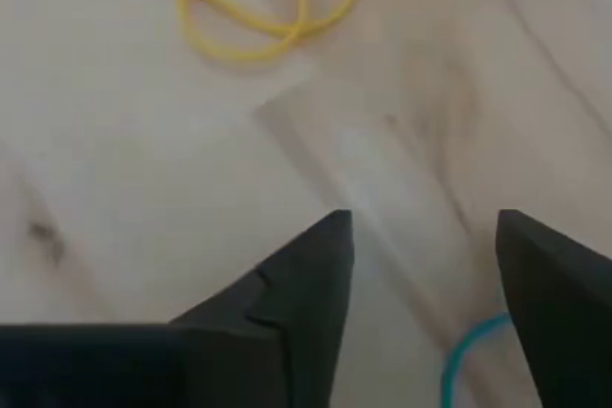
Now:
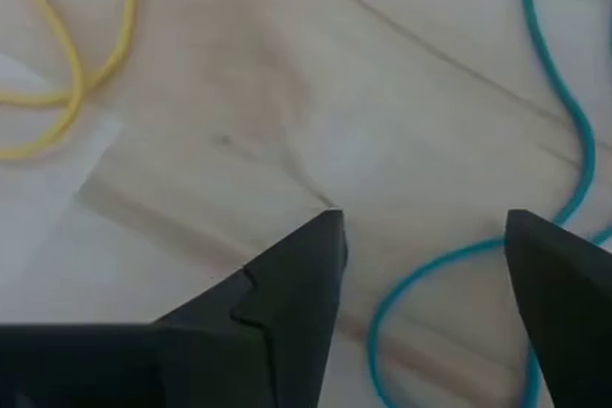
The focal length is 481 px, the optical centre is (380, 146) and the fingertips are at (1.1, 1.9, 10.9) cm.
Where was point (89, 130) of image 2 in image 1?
[286, 64]
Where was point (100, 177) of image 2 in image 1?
[280, 104]
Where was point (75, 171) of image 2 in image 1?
[262, 92]
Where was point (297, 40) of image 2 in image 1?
[483, 66]
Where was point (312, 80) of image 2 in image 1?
[483, 103]
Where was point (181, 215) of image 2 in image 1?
[331, 167]
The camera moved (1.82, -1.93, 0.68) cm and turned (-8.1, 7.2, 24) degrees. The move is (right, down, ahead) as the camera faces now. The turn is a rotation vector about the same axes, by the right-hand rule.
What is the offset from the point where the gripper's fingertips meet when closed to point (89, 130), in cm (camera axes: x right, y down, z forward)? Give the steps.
In image 1: (286, 64)
Lens distortion: small
Corrected for the turn = (286, 64) rotated by (8.1, -7.2, -24) degrees = (177, 52)
Disparity in x = 177 - 89 = 88 px
Pixels from centre = 177 - 380 = -203 px
Depth = (focal length * move right - pixels from centre * move ahead) / disparity = (481 * 1.82 - (-203) * 0.68) / 88 = (875.42 - (-138.04)) / 88 = 1013.46 / 88 = 11.5 cm
Right of the camera = (x - centre x) * depth / focal length = (89 - 380) * 11.5 / 481 = -7.0 cm
Down from the camera = (y - centre y) * depth / focal length = (130 - 146) * 11.5 / 481 = -0.4 cm
Offset = (right, down, depth) - fingertips = (-7.0, -0.4, 11.5) - (1.1, 1.9, 10.9) = (-8.1, -2.3, 0.6) cm
Between the fingers? no
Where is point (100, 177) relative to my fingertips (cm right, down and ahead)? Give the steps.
In image 1: (280, 104)
Lens distortion: small
Corrected for the turn = (280, 104) rotated by (8.1, -7.2, -24) degrees = (191, 93)
Disparity in x = 191 - 100 = 91 px
Pixels from centre = 191 - 380 = -189 px
Depth = (focal length * move right - pixels from centre * move ahead) / disparity = (481 * 1.82 - (-189) * 0.68) / 91 = (875.42 - (-128.52)) / 91 = 1003.94 / 91 = 11.0 cm
Right of the camera = (x - centre x) * depth / focal length = (100 - 380) * 11.0 / 481 = -6.4 cm
Down from the camera = (y - centre y) * depth / focal length = (177 - 146) * 11.0 / 481 = 0.7 cm
Offset = (right, down, depth) - fingertips = (-6.4, 0.7, 11.0) - (1.1, 1.9, 10.9) = (-7.5, -1.2, 0.1) cm
Between the fingers? no
